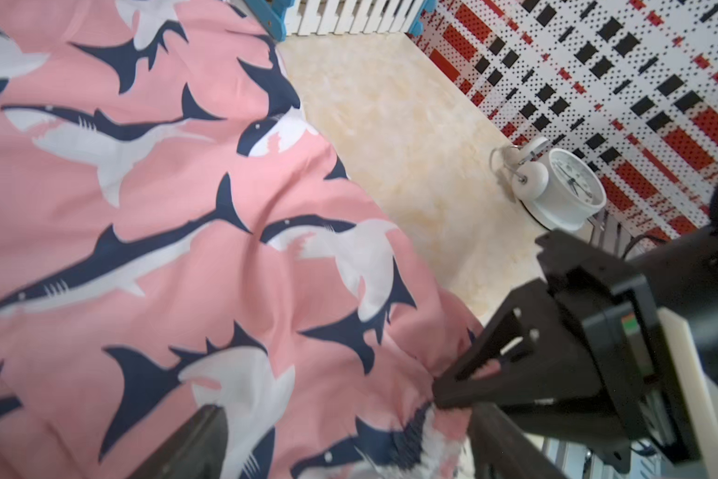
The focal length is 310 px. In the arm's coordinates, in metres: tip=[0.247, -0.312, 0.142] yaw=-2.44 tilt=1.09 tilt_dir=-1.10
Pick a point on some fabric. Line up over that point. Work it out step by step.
Fabric: at (135, 214)
Spot straight below the gripper: (260, 442)
Error right in the picture ≈ -0.104 m
Error up in the picture ≈ 0.123 m
Picture right, in the arm's axes = (cos(yaw), sin(yaw)) = (cos(-2.44), sin(-2.44)) = (-0.764, -0.645)
Picture up, in the arm's axes = (-sin(yaw), cos(yaw)) = (0.645, -0.764)
Move = error right · picture right + error up · picture up = -0.104 · (-0.764, -0.645) + 0.123 · (0.645, -0.764) = (0.159, -0.027) m
New position = tip + move = (0.247, -0.312) + (0.159, -0.027) = (0.406, -0.339) m
Length of the move = √(0.159² + (-0.027)²) = 0.161 m
Lined up before moving (within 0.02 m)? 0.161 ≥ 0.02, so no
